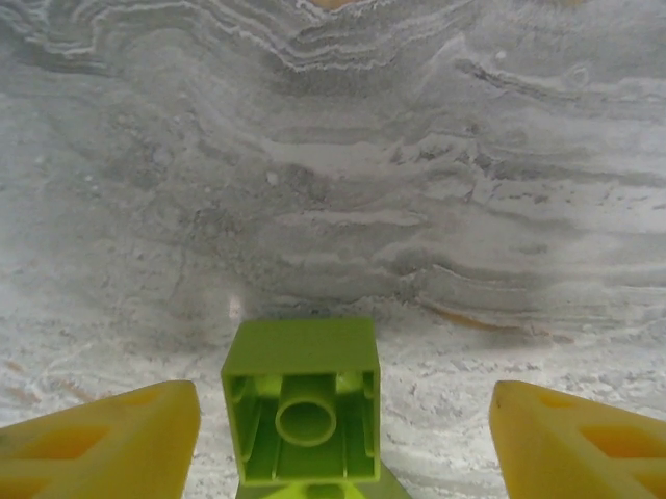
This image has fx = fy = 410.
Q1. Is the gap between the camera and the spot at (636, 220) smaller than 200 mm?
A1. Yep.

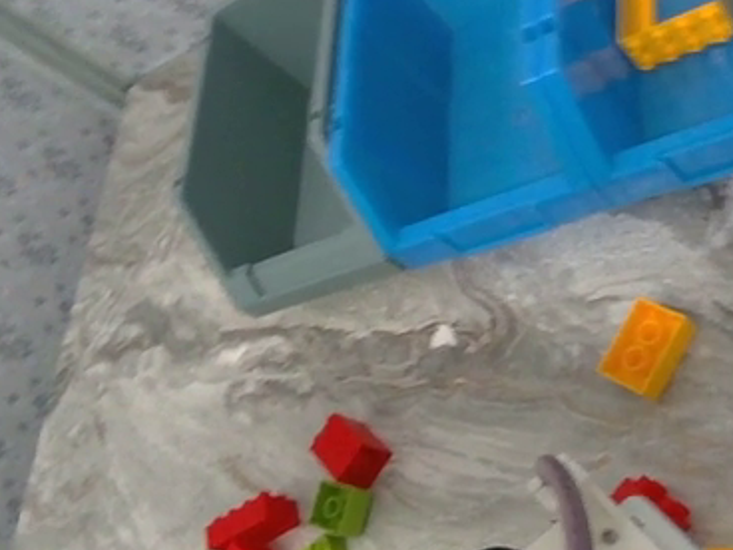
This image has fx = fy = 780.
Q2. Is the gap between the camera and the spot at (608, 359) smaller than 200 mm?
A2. Nope.

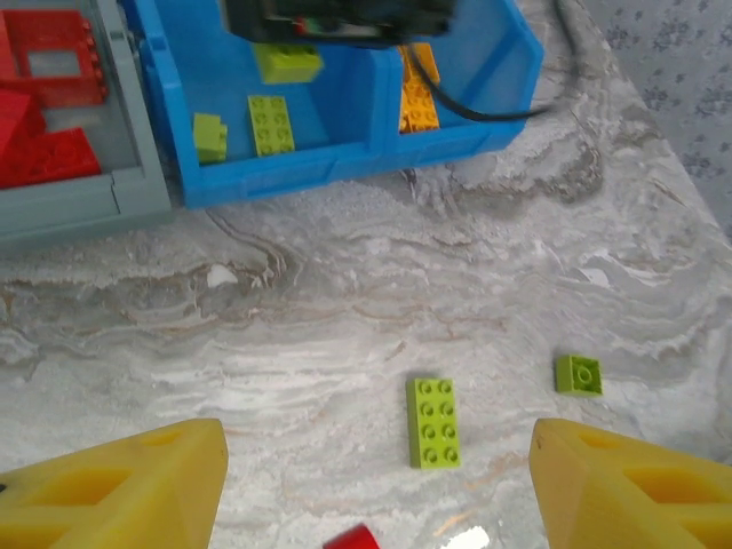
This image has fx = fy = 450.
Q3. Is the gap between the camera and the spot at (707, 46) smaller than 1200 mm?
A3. Yep.

